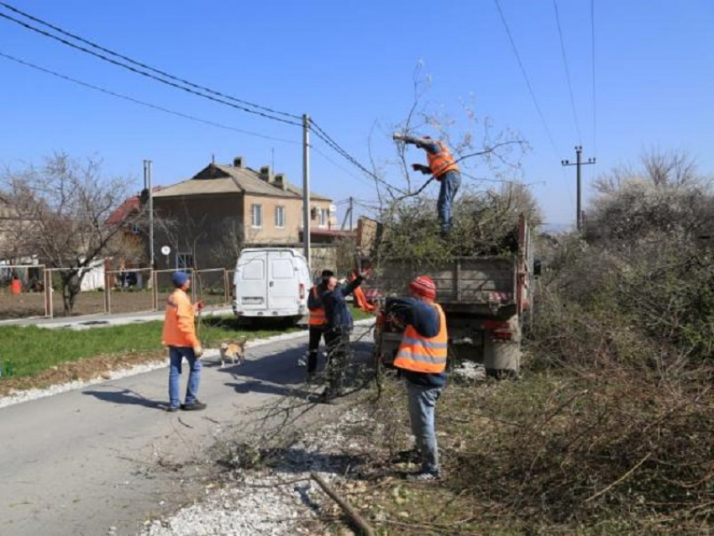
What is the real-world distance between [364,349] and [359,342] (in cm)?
58

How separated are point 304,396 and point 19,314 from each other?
18223mm

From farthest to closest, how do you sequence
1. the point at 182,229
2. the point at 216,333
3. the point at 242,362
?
the point at 182,229 > the point at 216,333 > the point at 242,362

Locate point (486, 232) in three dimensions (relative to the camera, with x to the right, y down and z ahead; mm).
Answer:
(1894, -521, 9781)

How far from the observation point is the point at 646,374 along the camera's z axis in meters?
5.72

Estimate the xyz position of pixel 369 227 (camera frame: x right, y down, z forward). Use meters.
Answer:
(0.18, -0.59, 9.70)

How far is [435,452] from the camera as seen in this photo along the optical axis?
540 centimetres

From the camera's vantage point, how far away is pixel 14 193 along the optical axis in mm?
23031

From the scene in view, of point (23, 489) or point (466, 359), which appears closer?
point (23, 489)

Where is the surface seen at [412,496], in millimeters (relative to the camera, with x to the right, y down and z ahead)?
(421, 1750, 5125)

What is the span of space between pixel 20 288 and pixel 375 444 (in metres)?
32.8

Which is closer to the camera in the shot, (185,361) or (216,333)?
(185,361)

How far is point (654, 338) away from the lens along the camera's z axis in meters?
8.68

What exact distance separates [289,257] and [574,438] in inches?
497

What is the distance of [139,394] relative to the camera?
923cm

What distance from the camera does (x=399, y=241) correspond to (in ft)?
30.6

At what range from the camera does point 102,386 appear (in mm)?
9781

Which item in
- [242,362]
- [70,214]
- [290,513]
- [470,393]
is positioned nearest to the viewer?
[290,513]

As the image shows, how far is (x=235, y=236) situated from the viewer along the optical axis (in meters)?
40.2

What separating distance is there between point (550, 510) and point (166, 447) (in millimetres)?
3848

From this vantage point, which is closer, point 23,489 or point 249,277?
point 23,489

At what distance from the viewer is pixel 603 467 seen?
15.7ft

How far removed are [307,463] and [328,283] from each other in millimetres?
3582
